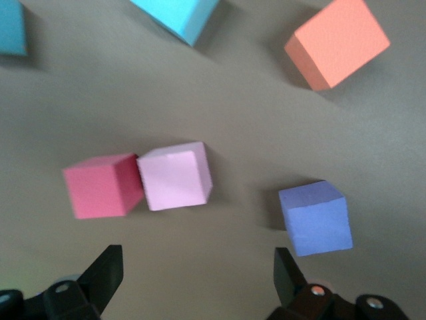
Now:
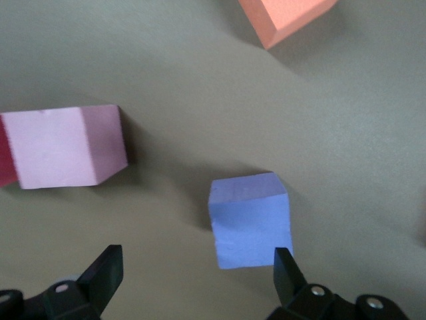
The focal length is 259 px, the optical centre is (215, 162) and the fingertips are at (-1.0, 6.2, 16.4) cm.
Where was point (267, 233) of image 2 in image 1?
[332, 227]
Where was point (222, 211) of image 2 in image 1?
[297, 214]
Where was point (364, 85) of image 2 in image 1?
[392, 108]
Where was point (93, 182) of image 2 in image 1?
[202, 201]
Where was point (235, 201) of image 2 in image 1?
[306, 205]
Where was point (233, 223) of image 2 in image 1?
[305, 222]
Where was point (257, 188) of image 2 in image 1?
[318, 194]
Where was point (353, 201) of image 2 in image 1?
[391, 197]
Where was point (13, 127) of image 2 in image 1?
[145, 168]
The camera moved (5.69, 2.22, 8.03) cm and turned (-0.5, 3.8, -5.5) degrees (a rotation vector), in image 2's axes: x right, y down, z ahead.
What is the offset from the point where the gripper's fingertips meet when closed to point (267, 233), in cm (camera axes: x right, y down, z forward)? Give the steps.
Match in image 1: (332, 227)
Lens distortion: small
Corrected for the turn = (332, 227) rotated by (0.5, -3.8, 5.5) degrees = (305, 233)
Shift in x = 305 − 267 = 38 px
Pixels from centre = 305 − 215 = 90 px
Depth = (focal length × move right − pixels from centre × move ahead) / shift = (259 × 5.69 − 90 × 8.03) / 38 = (1473.71 − 722.7) / 38 = 751.01 / 38 = 19.8 cm
Right of the camera = (x − centre x) × depth / focal length = (267 − 215) × 19.8 / 259 = 4.0 cm
Down from the camera = (y − centre y) × depth / focal length = (233 − 162) × 19.8 / 259 = 5.4 cm
Offset = (right, down, depth) − fingertips = (4.0, 5.4, 19.8) − (-1.0, 6.2, 16.4) = (5.0, -0.8, 3.4) cm
Would the fingertips close on that exact spot? no
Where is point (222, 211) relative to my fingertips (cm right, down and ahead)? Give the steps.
Match in image 1: (297, 214)
Lens distortion: small
Corrected for the turn = (297, 214) rotated by (0.5, -3.8, 5.5) degrees = (273, 217)
Shift in x = 273 − 222 = 51 px
Pixels from centre = 273 − 215 = 58 px
Depth = (focal length × move right − pixels from centre × move ahead) / shift = (259 × 5.69 − 58 × 8.03) / 51 = (1473.71 − 465.74) / 51 = 1007.97 / 51 = 19.8 cm
Right of the camera = (x − centre x) × depth / focal length = (222 − 215) × 19.8 / 259 = 0.5 cm
Down from the camera = (y − centre y) × depth / focal length = (211 − 162) × 19.8 / 259 = 3.7 cm
Offset = (right, down, depth) − fingertips = (0.5, 3.7, 19.8) − (-1.0, 6.2, 16.4) = (1.5, -2.5, 3.4) cm
Would the fingertips close on that exact spot? no
